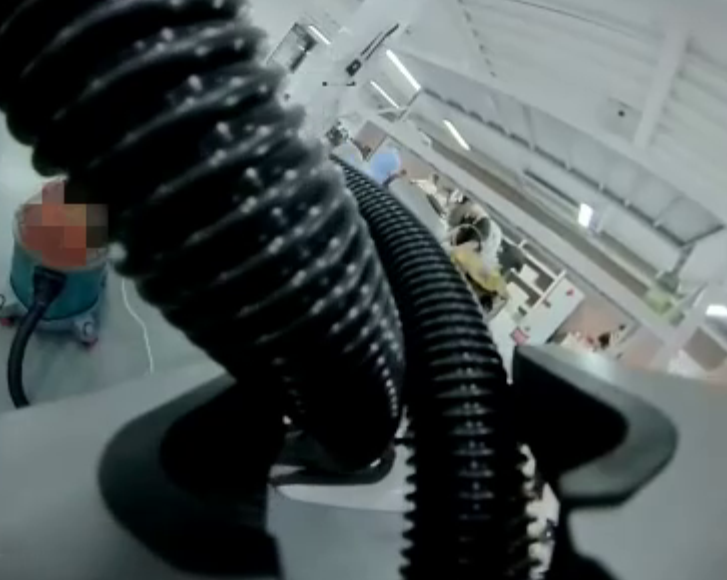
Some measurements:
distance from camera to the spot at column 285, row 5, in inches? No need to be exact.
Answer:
Roughly 136 in.
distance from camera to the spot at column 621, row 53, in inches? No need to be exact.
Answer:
Roughly 46 in.
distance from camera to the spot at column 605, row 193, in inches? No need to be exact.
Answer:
Roughly 47 in.
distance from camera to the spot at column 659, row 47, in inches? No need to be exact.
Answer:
Roughly 35 in.
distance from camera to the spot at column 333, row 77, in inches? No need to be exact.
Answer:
Roughly 58 in.
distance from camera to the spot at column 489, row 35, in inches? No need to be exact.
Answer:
Roughly 81 in.
